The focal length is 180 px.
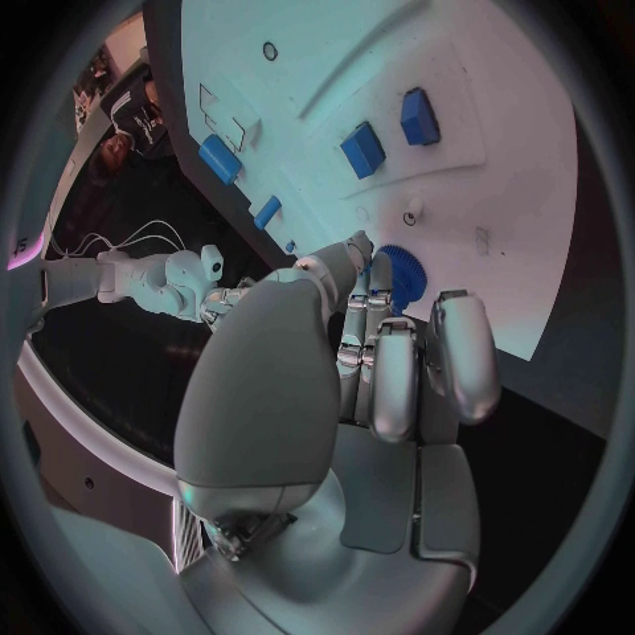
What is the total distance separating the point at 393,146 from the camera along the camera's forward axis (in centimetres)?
8.0

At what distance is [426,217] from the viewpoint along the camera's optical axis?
0.11m

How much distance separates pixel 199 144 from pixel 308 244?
25.5 cm

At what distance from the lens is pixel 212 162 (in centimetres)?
17.9

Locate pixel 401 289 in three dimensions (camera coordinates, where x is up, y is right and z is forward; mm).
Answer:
(22, 80, 162)

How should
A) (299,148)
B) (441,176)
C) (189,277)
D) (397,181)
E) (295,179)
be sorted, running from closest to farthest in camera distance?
1. (441,176)
2. (397,181)
3. (299,148)
4. (295,179)
5. (189,277)

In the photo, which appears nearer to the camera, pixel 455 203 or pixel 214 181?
pixel 455 203

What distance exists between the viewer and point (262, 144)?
0.499ft

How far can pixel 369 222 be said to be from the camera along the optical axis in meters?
0.15

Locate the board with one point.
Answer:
[503, 159]

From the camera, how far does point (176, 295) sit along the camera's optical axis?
0.28m

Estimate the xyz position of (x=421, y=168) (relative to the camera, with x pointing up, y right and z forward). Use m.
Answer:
(0.068, 0.059, 0.079)

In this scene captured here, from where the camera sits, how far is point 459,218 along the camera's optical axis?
0.289 feet

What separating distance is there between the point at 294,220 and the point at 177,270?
234mm

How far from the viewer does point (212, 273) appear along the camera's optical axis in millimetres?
292

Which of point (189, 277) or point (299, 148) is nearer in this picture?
point (299, 148)

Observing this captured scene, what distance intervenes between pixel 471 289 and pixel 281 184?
0.717 feet

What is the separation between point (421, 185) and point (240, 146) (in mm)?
171
